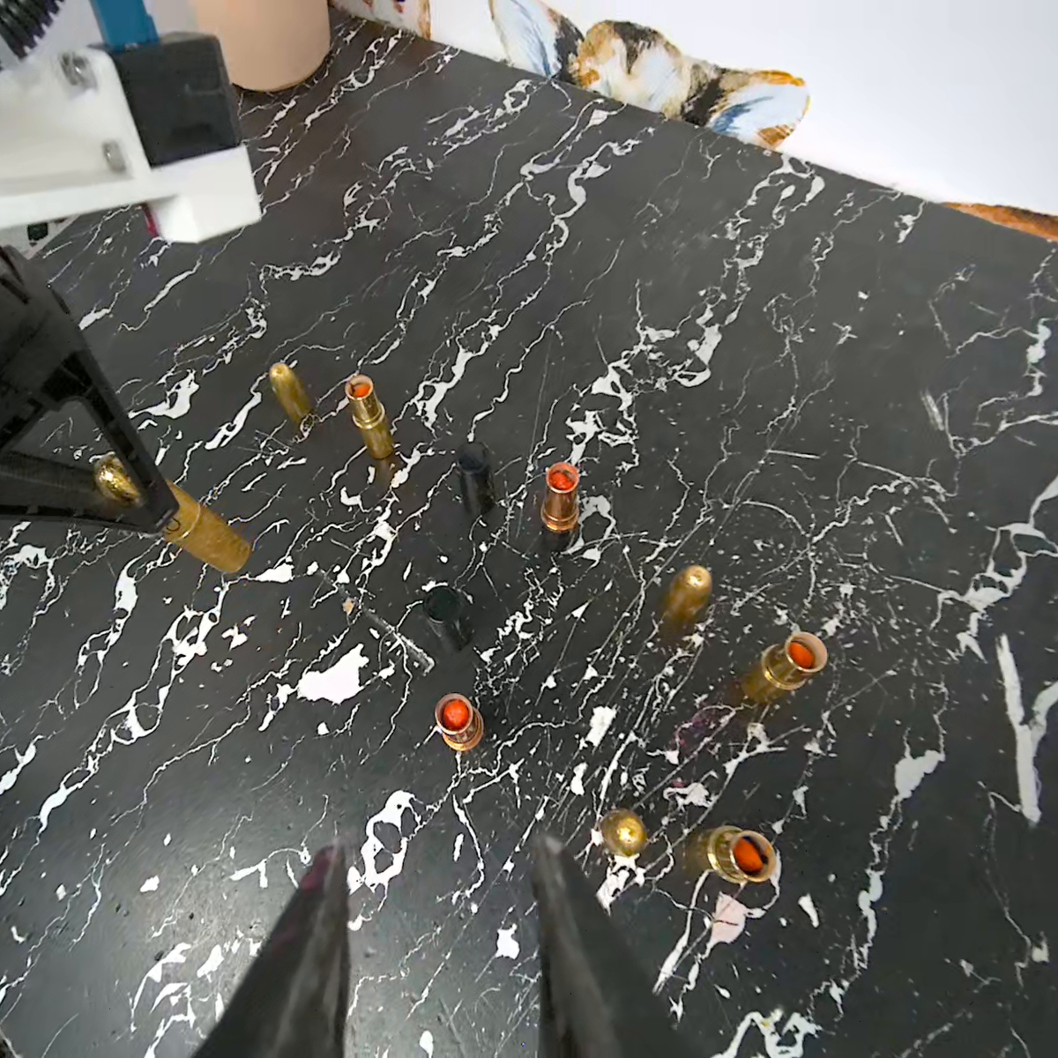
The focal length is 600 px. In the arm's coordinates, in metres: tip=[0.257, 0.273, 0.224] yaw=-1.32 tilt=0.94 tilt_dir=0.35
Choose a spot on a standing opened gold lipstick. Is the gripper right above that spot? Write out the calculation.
Standing opened gold lipstick: at (731, 853)
Where the gripper would land: (506, 863)
Error right in the picture ~ 0.097 m
Error up in the picture ~ 0.004 m
Picture right, in the arm's axes = (cos(yaw), sin(yaw)) = (cos(-1.32), sin(-1.32)) = (0.248, -0.969)
Picture up, in the arm's axes = (-sin(yaw), cos(yaw)) = (0.969, 0.248)
Move = error right * picture right + error up * picture up = 0.097 * (0.248, -0.969) + 0.004 * (0.969, 0.248) = (0.028, -0.093) m
Goal = tip + move = (0.257, 0.273) + (0.028, -0.093) = (0.285, 0.180) m
Distance to move = sqrt(0.028**2 + (-0.093)**2) = 0.097 m
Lined up (within 0.02 m)? 0.097 >= 0.02, so no
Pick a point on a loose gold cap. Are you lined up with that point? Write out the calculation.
Loose gold cap: at (625, 830)
Where the gripper would land: (506, 863)
Error right in the picture ~ 0.055 m
Error up in the picture ~ 0.012 m
Picture right, in the arm's axes = (cos(yaw), sin(yaw)) = (cos(-1.32), sin(-1.32)) = (0.248, -0.969)
Picture up, in the arm's axes = (-sin(yaw), cos(yaw)) = (0.969, 0.248)
Move = error right * picture right + error up * picture up = 0.055 * (0.248, -0.969) + 0.012 * (0.969, 0.248) = (0.025, -0.050) m
Goal = tip + move = (0.257, 0.273) + (0.025, -0.050) = (0.282, 0.223) m
Distance to move = sqrt(0.025**2 + (-0.050)**2) = 0.056 m
Lined up (within 0.02 m)? 0.056 >= 0.02, so no
